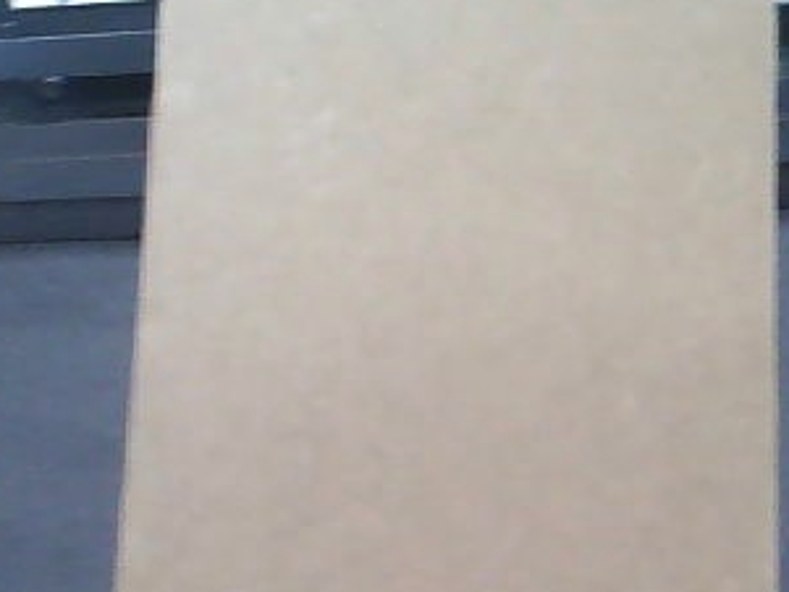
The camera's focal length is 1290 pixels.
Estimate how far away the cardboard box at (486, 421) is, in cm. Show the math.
Real size ≈ 4.8 cm
Endpoints: (129, 421), (777, 421)
Size in the image = 777 − 129 = 648 px
Depth = focal length × real size ÷ size in the image = 1290 × 4.8 ÷ 648 = 9.6 cm
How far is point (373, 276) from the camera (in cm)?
9.6
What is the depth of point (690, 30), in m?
0.10
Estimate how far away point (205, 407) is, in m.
0.10
